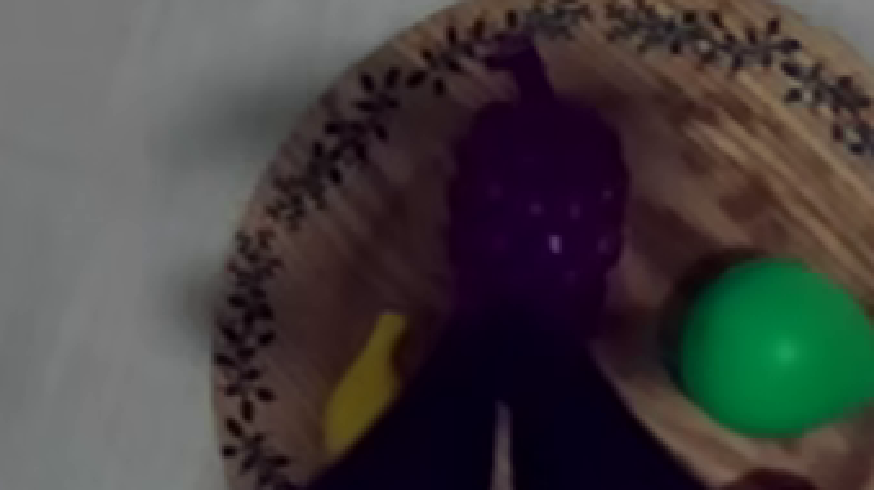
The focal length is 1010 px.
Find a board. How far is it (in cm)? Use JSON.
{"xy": [862, 140], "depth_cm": 37.5}
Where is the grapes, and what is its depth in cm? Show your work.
Pixel: (537, 192)
Endpoints: (452, 173), (625, 204)
Apparent size = √((625 − 452)² + (204 − 173)²) = 176 px
True size ≈ 6.0 cm
Depth = focal length × true size ÷ apparent size = 1010 × 6.0 ÷ 176 = 34.4 cm
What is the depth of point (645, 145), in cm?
38.3
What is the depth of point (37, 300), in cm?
38.3
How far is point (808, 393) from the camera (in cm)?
31.4
